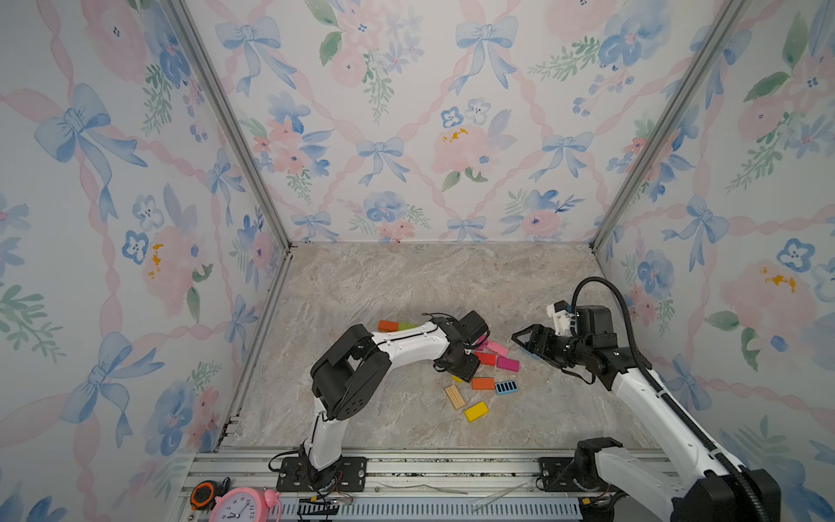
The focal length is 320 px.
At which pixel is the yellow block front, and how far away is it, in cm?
(481, 409), 85.2 cm
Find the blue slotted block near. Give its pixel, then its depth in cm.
(510, 386), 88.2 cm
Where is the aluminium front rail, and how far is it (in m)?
(502, 479), 0.768 m
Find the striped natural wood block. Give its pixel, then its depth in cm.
(456, 399), 86.1 cm
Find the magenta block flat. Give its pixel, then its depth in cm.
(503, 362), 93.5 cm
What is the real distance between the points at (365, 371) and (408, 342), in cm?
10.7
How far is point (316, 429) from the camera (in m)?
0.577
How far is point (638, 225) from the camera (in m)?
1.046
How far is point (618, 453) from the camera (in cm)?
63.2
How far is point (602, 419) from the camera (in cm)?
84.2
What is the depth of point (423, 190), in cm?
109.7
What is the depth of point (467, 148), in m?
0.989
